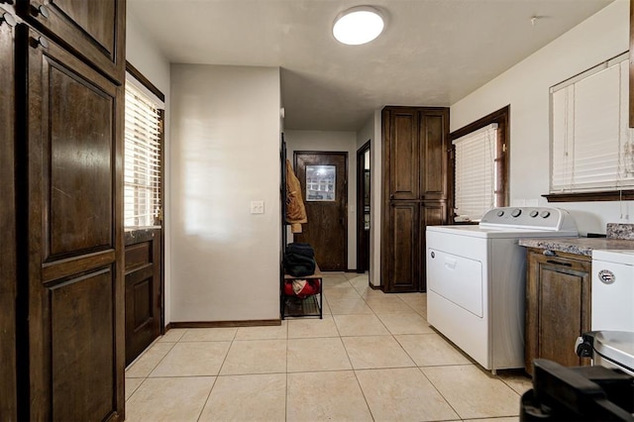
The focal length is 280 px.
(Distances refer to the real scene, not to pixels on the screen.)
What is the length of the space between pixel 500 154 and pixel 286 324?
268 cm

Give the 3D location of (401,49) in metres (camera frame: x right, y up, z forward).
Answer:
(0.70, 1.33, 2.34)

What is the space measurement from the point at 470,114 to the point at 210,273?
3.32 metres

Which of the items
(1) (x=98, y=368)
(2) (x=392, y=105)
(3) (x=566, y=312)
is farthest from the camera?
(2) (x=392, y=105)

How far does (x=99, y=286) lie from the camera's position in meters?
1.20

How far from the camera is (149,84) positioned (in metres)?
2.18

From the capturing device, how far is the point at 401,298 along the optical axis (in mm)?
3496

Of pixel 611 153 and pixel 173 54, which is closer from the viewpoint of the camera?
pixel 611 153

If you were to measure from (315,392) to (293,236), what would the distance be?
11.1 ft

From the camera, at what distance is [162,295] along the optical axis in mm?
2475

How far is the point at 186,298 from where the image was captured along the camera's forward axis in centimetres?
262

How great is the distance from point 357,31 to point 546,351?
92.4 inches

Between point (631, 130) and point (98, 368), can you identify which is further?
point (631, 130)

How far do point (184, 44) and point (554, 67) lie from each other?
292 centimetres

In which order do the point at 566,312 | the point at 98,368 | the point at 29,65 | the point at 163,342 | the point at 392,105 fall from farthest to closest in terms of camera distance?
the point at 392,105
the point at 163,342
the point at 566,312
the point at 98,368
the point at 29,65

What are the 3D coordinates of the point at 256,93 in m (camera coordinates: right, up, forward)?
(-0.56, 1.09, 2.63)

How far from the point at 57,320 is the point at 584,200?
298 centimetres

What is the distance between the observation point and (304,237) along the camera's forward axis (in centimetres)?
500

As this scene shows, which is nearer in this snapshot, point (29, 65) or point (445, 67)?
point (29, 65)

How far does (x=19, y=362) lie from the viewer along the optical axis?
0.86 metres

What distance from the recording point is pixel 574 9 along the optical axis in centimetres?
186

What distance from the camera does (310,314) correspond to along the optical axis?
2.94 meters

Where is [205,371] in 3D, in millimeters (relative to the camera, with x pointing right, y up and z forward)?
(-749, -1083, 1913)
